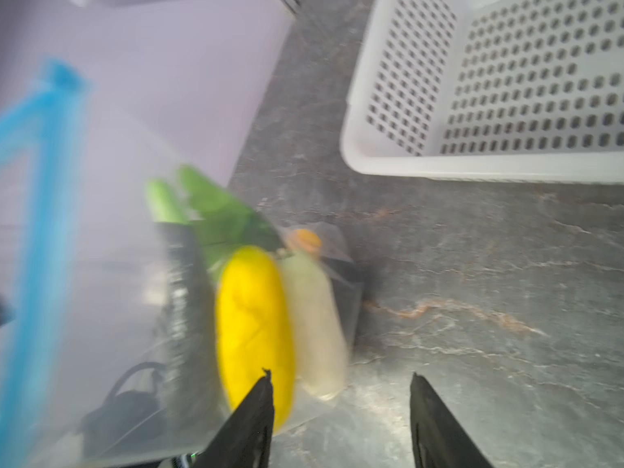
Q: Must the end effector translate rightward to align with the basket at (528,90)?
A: yes
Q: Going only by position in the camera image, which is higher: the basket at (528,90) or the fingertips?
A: the basket at (528,90)
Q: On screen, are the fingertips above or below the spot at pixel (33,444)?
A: above
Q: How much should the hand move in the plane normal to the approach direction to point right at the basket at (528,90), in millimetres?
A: right by 175 millimetres / up by 85 millimetres
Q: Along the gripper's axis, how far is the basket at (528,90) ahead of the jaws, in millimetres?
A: approx. 218 millimetres
